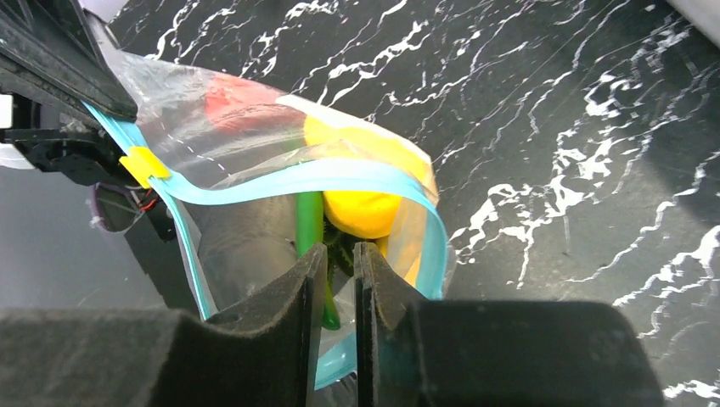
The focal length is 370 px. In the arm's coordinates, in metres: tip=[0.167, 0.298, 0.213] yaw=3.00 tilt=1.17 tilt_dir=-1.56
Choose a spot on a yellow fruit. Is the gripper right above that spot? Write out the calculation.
Yellow fruit: pixel (365, 208)
Spot straight below the gripper: (420, 280)
Gap right in the image ≈ -0.003 m
Gap up in the image ≈ 0.029 m
Image right, in the arm's axes = (cos(yaw), sin(yaw)) = (cos(3.00), sin(3.00)) = (-0.990, 0.141)
Image up, in the arm's axes = (-sin(yaw), cos(yaw)) = (-0.141, -0.990)
Move = gap right * image right + gap up * image up = -0.003 * (-0.990, 0.141) + 0.029 * (-0.141, -0.990) = (-0.001, -0.029) m
New position = tip + move = (0.167, 0.298) + (-0.001, -0.029) = (0.166, 0.269) m
Length of the move = sqrt((-0.001)^2 + (-0.029)^2) = 0.029 m
Lined up (within 0.02 m)? 0.029 >= 0.02, so no
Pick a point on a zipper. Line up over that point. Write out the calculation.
Zipper: pixel (340, 174)
Spot straight below the gripper: (420, 280)
Gap right in the image ≈ 0.010 m (as if seen from straight overhead; perspective puts the point's pixel left of the landing spot)
Gap up in the image ≈ 0.023 m
Image right, in the arm's axes = (cos(yaw), sin(yaw)) = (cos(3.00), sin(3.00)) = (-0.990, 0.141)
Image up, in the arm's axes = (-sin(yaw), cos(yaw)) = (-0.141, -0.990)
Move = gap right * image right + gap up * image up = 0.010 * (-0.990, 0.141) + 0.023 * (-0.141, -0.990) = (-0.013, -0.021) m
New position = tip + move = (0.167, 0.298) + (-0.013, -0.021) = (0.154, 0.277) m
Length of the move = sqrt((-0.013)^2 + (-0.021)^2) = 0.025 m
Lined up already (within 0.02 m)? 0.025 >= 0.02, so no
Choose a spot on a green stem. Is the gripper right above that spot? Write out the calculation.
Green stem: pixel (310, 220)
Spot straight below the gripper: (420, 280)
Gap right in the image ≈ -0.026 m
Gap up in the image ≈ 0.020 m
Image right, in the arm's axes = (cos(yaw), sin(yaw)) = (cos(3.00), sin(3.00)) = (-0.990, 0.141)
Image up, in the arm's axes = (-sin(yaw), cos(yaw)) = (-0.141, -0.990)
Move = gap right * image right + gap up * image up = -0.026 * (-0.990, 0.141) + 0.020 * (-0.141, -0.990) = (0.023, -0.023) m
New position = tip + move = (0.167, 0.298) + (0.023, -0.023) = (0.190, 0.275) m
Length of the move = sqrt(0.023^2 + (-0.023)^2) = 0.033 m
Lined up (within 0.02 m)? 0.033 >= 0.02, so no
